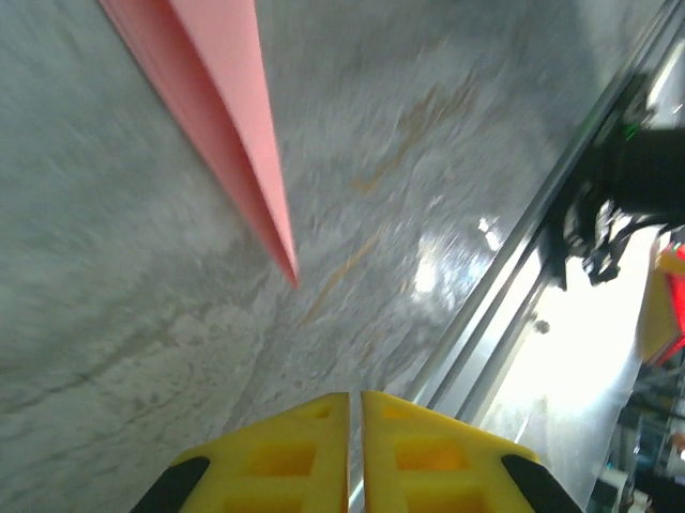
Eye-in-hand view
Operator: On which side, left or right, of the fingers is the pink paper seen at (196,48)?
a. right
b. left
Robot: b
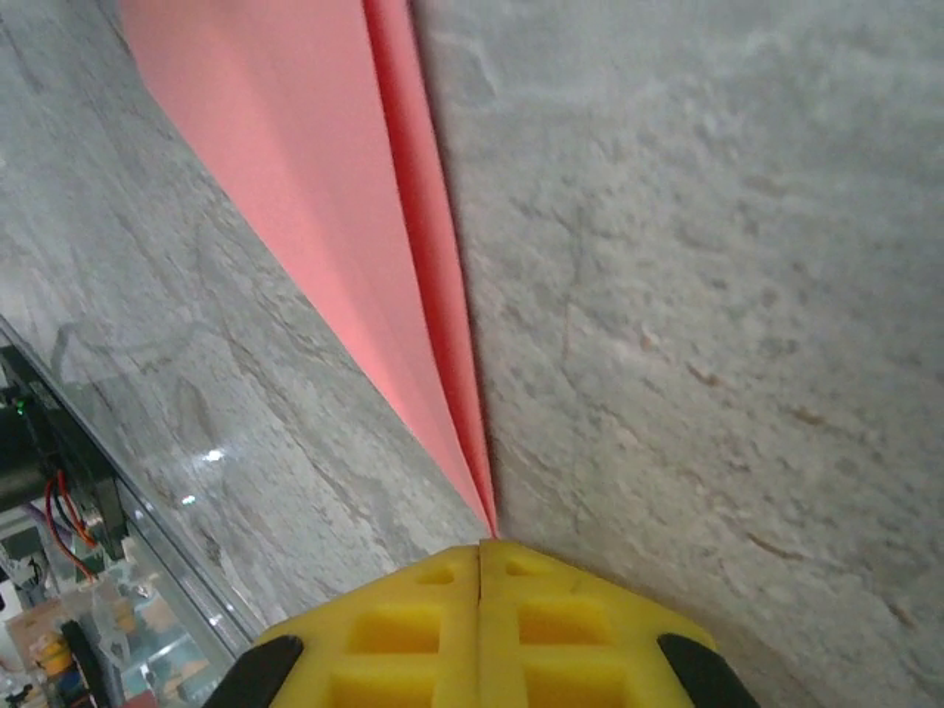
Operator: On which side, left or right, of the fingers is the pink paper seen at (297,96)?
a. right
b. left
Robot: b
